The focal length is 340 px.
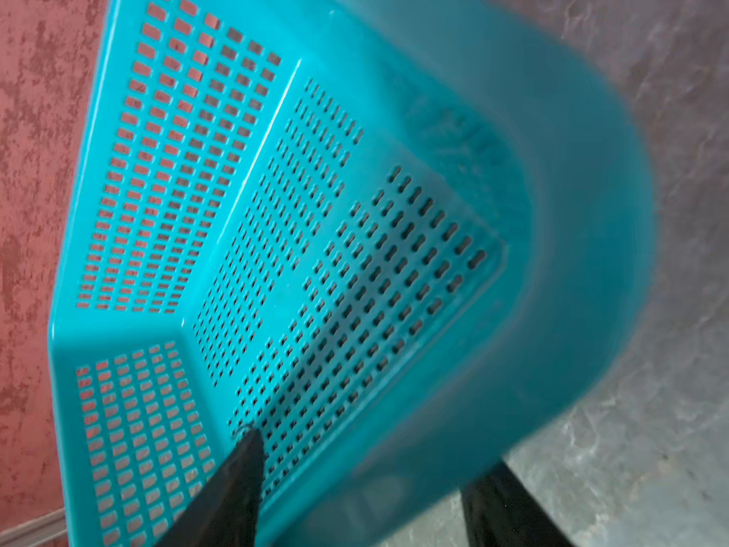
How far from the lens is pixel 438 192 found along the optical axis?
16.4 cm

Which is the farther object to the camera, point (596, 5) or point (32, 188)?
point (32, 188)

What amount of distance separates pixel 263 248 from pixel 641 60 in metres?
0.223

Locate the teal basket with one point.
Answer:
(583, 226)

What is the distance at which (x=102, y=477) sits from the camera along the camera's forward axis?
23.2 centimetres

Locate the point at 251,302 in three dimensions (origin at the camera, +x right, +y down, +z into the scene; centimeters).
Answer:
(-8.7, 2.0, 25.7)

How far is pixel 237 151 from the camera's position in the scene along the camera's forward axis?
0.790ft

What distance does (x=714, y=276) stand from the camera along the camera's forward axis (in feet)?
0.367

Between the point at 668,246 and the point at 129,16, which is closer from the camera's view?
the point at 668,246

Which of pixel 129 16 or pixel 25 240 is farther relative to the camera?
pixel 25 240

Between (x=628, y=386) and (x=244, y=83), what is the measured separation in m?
0.249

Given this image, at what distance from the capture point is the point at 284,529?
7.9cm

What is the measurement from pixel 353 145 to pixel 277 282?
10.3cm

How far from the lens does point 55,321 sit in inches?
10.25

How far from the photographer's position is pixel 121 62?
0.177 metres

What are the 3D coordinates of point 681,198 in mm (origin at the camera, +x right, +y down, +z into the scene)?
(108, -24, 116)

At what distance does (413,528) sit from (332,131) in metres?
0.213

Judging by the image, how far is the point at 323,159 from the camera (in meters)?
0.210
